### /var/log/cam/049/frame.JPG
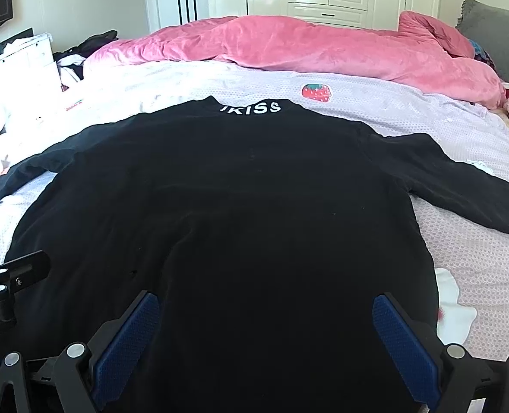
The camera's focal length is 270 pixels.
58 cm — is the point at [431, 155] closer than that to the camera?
yep

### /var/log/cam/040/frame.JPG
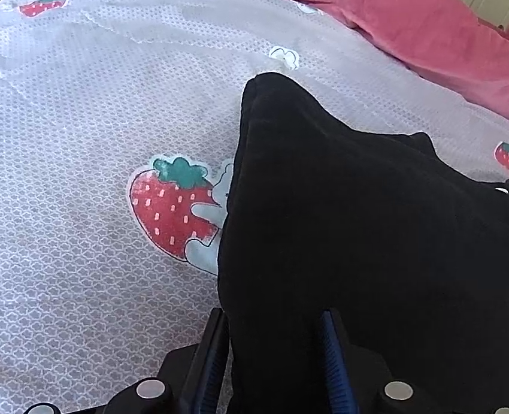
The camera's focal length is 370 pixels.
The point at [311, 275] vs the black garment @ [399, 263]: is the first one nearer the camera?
yep

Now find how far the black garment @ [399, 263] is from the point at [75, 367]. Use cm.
15.8 cm

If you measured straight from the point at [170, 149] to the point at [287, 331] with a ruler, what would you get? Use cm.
14.2 cm

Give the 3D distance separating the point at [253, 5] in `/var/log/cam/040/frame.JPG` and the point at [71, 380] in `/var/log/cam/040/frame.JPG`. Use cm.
47.2 cm

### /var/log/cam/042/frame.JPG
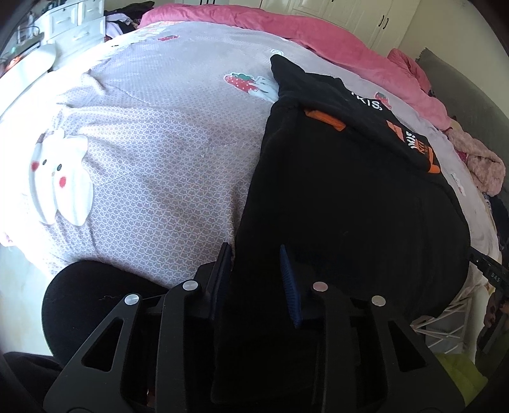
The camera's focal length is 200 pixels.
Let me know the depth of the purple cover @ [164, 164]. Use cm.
13.2 cm

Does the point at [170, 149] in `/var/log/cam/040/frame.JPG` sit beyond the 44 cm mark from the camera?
nope

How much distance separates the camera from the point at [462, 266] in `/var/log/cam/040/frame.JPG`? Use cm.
19.5 cm

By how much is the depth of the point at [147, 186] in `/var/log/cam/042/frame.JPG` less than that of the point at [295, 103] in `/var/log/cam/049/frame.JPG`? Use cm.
28.4 cm

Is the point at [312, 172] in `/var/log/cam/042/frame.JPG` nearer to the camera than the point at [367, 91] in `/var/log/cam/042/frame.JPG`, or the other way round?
the point at [312, 172] in `/var/log/cam/042/frame.JPG`

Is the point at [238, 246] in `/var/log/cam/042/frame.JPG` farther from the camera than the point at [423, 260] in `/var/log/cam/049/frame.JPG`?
nope

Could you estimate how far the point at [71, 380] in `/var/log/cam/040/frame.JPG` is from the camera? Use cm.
11.3 cm

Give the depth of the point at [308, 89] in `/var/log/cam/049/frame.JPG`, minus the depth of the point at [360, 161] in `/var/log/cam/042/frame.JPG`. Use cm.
28.8 cm

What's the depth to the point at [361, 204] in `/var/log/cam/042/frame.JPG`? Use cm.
15.4 cm

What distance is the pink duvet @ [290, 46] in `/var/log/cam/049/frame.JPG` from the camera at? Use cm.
55.0 cm

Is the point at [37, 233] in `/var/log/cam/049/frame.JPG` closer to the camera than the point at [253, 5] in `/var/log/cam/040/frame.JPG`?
yep

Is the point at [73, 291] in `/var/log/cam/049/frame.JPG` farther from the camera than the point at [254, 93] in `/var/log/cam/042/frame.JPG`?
nope

